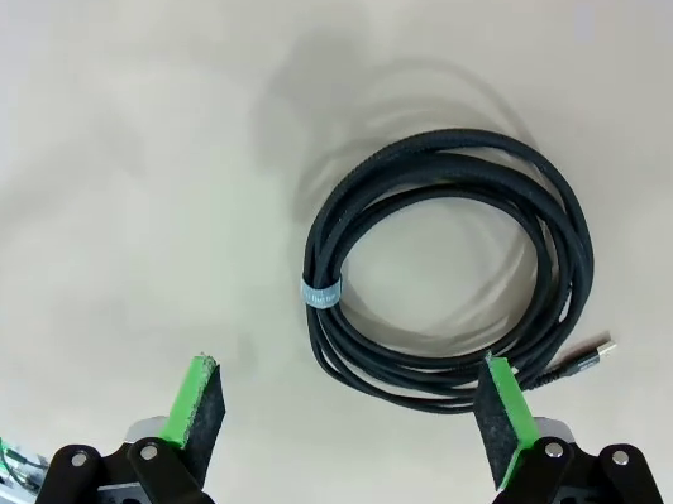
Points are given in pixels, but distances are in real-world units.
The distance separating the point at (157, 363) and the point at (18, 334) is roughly 0.10 m.
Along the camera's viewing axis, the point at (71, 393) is 0.27 m out.
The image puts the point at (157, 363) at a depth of 0.25 m.
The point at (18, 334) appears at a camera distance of 0.24 m.
